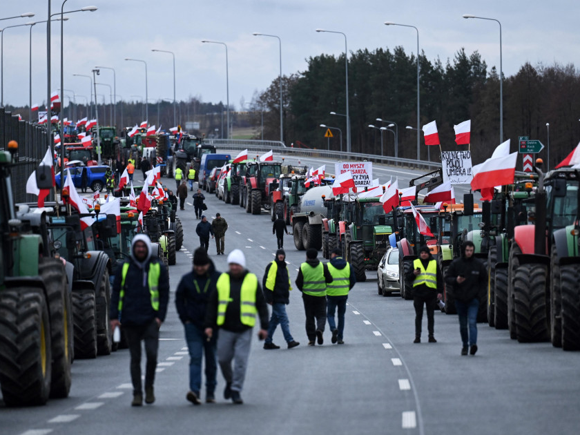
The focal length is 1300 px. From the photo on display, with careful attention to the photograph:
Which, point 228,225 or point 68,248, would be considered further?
point 228,225

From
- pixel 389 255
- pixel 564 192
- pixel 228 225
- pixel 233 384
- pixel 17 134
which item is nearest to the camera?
pixel 233 384

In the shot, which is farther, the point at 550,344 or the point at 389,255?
the point at 389,255

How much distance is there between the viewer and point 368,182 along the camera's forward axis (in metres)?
48.7

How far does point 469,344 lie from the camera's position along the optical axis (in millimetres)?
19430

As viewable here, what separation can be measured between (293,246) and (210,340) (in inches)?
1574

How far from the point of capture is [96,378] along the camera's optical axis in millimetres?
17210

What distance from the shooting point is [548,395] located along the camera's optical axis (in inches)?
542

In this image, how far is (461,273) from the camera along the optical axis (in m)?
19.5

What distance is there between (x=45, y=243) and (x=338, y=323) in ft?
18.9

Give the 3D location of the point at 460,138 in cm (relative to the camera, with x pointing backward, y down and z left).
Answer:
(-3377, -206, -443)

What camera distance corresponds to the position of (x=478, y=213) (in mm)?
29442

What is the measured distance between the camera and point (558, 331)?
63.9 ft

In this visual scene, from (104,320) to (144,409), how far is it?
7.90 meters

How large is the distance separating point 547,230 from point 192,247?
3345cm

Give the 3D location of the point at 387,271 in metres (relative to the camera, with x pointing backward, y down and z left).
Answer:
(-35.43, 1.48, -2.65)

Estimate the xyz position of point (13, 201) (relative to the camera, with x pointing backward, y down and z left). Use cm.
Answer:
(-1427, -18, 304)

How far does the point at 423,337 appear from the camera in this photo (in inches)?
918

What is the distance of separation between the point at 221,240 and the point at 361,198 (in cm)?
923

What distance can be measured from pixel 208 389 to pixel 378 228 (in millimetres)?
27368

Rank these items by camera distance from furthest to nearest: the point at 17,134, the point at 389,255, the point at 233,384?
the point at 17,134
the point at 389,255
the point at 233,384

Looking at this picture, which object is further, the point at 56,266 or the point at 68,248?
the point at 68,248

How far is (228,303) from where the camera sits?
13611 millimetres
